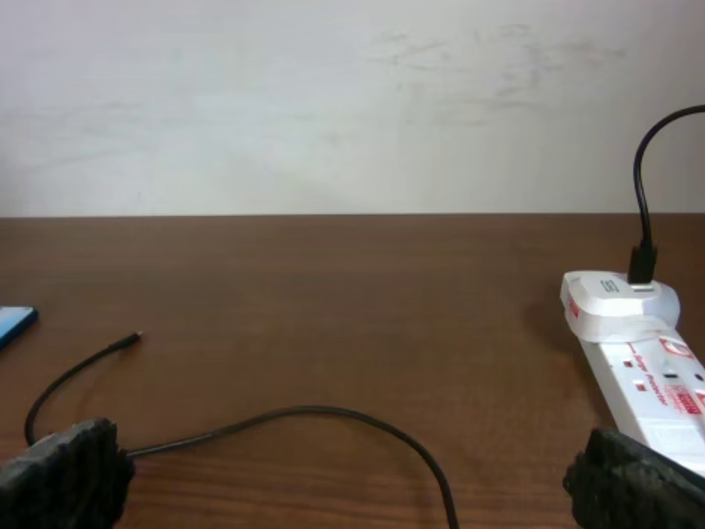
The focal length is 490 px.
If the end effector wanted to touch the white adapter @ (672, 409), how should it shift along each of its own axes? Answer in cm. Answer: Right 18.9 cm, down 12.5 cm, forward 15.6 cm
